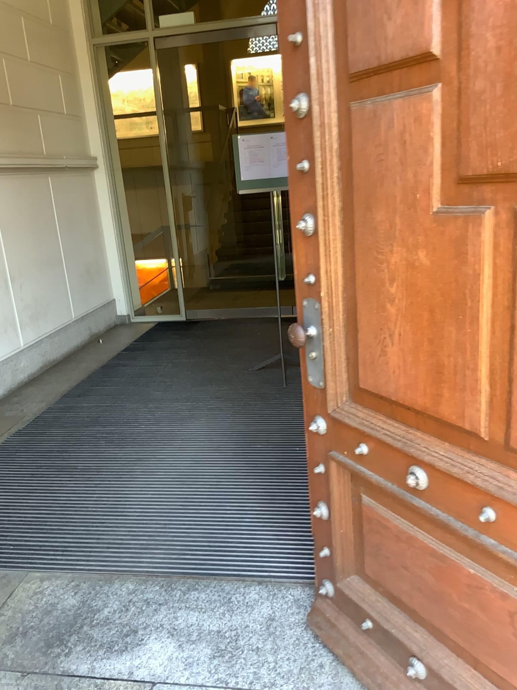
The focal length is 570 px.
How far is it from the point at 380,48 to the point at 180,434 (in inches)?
107

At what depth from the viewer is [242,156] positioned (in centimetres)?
412

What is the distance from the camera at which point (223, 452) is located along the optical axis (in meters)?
3.28

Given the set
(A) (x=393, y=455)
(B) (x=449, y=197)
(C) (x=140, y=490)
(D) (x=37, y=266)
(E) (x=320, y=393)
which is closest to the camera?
(B) (x=449, y=197)

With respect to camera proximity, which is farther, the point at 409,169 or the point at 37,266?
the point at 37,266

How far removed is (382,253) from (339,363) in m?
0.38

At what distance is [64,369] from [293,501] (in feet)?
9.43

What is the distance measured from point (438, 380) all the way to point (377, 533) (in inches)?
22.7

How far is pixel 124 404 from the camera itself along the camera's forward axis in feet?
13.4

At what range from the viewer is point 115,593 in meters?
2.20

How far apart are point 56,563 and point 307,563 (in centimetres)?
105

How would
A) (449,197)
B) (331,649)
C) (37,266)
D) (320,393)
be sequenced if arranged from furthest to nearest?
(37,266) → (331,649) → (320,393) → (449,197)

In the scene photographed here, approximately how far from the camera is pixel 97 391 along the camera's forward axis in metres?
4.37

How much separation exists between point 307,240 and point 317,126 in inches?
12.1

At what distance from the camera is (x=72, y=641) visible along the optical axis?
198 cm

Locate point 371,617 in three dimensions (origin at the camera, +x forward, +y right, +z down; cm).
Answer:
(172, 34, 84)

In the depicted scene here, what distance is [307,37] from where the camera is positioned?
4.60ft

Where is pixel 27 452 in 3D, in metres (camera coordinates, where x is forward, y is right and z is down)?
(3.48, -1.40, 0.70)

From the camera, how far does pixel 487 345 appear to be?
116 cm

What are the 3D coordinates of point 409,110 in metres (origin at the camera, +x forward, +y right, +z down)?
(1.20, 0.32, -0.47)

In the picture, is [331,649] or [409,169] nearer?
[409,169]

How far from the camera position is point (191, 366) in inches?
185

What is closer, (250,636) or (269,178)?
(250,636)
